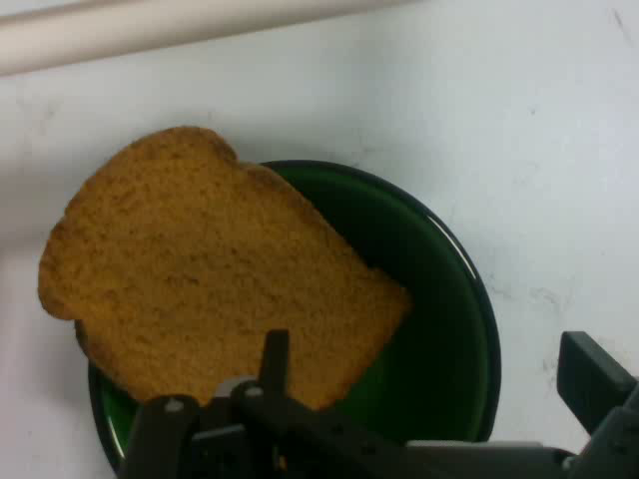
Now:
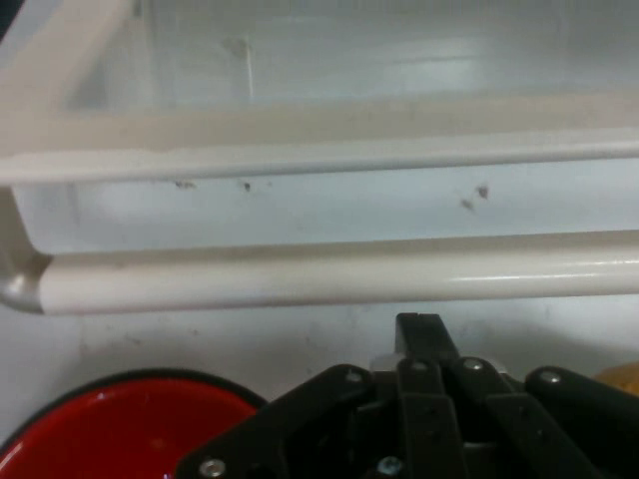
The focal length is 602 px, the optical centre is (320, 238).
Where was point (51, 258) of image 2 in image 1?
out of view
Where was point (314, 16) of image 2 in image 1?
out of view
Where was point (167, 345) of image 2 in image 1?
out of view
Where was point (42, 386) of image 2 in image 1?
out of view
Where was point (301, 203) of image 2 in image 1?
out of view
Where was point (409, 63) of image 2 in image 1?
out of view
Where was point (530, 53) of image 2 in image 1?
out of view
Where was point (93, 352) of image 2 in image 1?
out of view
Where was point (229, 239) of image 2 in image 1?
out of view
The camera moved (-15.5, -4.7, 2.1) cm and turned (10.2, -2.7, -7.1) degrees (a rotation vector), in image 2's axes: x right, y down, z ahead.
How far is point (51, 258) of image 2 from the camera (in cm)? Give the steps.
Same point in image 1: out of view, so can't triangulate
Depth by eye ≈ 21.0 cm
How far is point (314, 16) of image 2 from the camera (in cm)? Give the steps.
Same point in image 1: out of view, so can't triangulate
Depth by eye ≈ 39.8 cm
